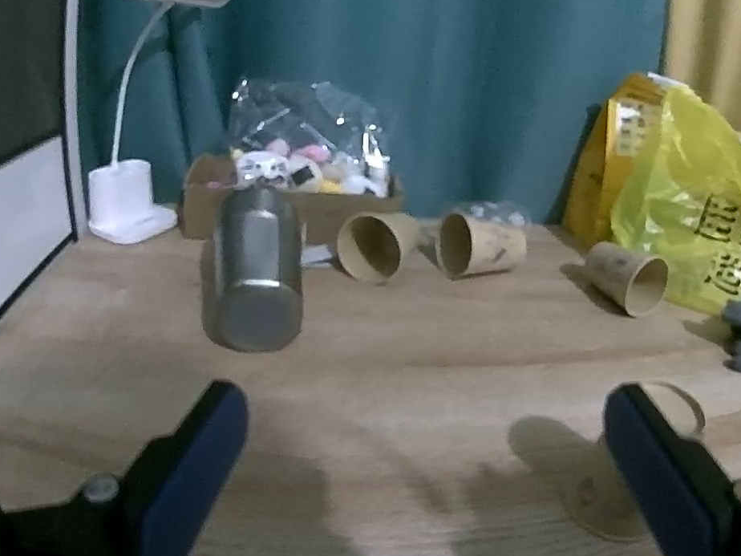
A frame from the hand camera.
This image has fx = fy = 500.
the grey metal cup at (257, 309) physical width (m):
0.068
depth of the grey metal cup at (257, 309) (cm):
34.5
